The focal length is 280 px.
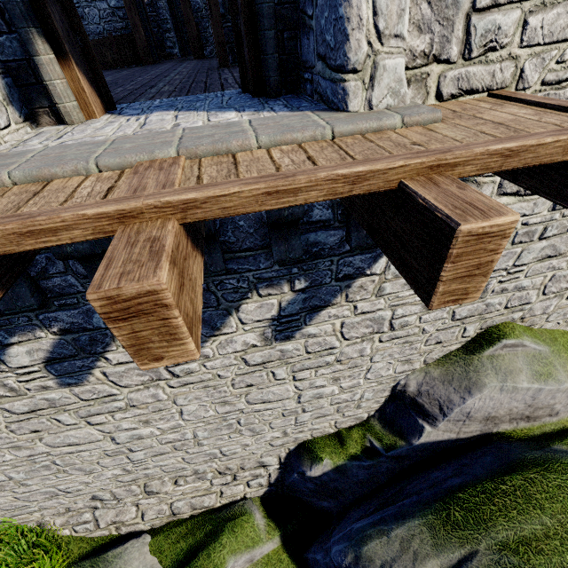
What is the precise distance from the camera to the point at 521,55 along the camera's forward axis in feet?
8.00

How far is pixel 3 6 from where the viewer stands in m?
2.39

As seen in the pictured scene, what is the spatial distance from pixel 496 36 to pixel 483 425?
642 cm

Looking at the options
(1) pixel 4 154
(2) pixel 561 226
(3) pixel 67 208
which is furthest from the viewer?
(2) pixel 561 226

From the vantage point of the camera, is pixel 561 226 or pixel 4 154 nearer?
pixel 4 154

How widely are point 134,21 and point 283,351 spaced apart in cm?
1446

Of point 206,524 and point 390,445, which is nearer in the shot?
point 390,445

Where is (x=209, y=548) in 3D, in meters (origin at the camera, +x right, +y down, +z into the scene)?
(-1.78, 6.26, 6.73)

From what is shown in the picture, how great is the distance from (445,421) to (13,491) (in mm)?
8923

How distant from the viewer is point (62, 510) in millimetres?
6906

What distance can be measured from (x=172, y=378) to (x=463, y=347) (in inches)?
208

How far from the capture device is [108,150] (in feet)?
6.53

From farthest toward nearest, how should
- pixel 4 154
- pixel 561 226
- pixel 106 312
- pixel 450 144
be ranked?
pixel 561 226
pixel 4 154
pixel 450 144
pixel 106 312

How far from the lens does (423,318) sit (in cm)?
465

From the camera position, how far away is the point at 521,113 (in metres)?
2.10

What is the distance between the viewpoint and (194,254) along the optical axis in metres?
1.75

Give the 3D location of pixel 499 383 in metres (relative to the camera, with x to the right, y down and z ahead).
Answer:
(3.89, 1.80, 5.13)

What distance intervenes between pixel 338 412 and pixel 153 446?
3933 millimetres

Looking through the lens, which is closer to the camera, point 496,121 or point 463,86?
point 496,121

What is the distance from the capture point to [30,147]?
2287 mm

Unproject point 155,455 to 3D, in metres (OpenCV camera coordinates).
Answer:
(-2.71, 3.63, 6.01)

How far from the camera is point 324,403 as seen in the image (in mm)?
5938

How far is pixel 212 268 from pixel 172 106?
193 cm
